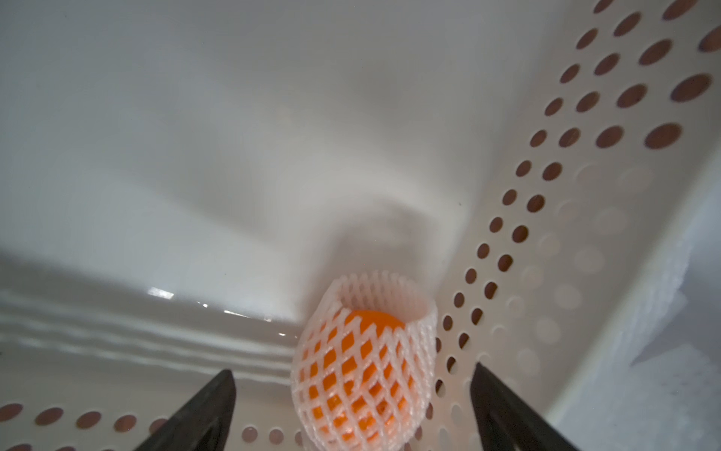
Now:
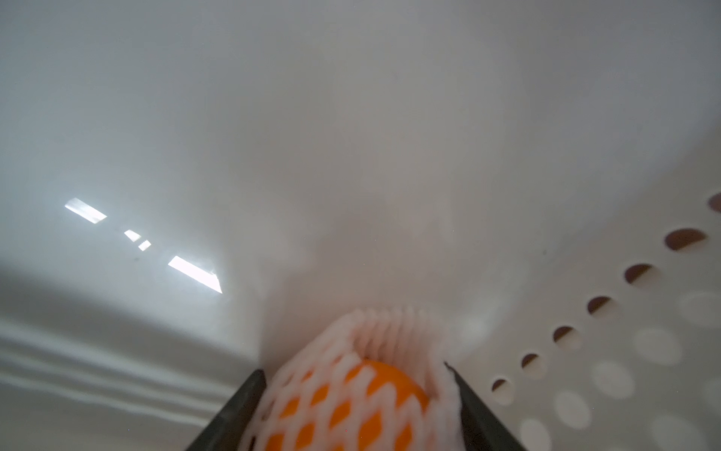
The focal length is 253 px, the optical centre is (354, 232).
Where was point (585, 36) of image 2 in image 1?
[414, 110]
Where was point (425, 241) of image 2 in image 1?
[380, 232]
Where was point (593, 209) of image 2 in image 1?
[470, 182]
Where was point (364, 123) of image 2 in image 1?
[324, 186]
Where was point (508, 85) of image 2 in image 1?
[387, 144]
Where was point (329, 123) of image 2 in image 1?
[308, 193]
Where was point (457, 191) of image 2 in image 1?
[385, 200]
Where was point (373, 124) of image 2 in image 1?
[328, 185]
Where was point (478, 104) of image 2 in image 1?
[376, 158]
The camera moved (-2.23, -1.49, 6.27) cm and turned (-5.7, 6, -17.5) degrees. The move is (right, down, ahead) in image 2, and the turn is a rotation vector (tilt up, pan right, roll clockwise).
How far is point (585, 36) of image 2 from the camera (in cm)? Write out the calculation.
In image 1: (414, 110)
Lens distortion: small, but non-square pixels can throw off triangulation
Depth by eye ≈ 6.2 cm
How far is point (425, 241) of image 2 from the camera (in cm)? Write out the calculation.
In image 1: (380, 232)
Lens distortion: small
Without the rotation = (380, 232) rotated by (5.7, -6, 17.5) degrees = (356, 211)
Parallax in x = 356 - 425 = -69 px
Pixels from centre = 356 - 354 = 2 px
Depth = (focal length × move right - pixels from centre × move ahead) / parallax = (253 × (-2.23) - 2 × 6.27) / (-69) = (-564.19 - 12.54) / (-69) = -576.73 / (-69) = 8.4 cm
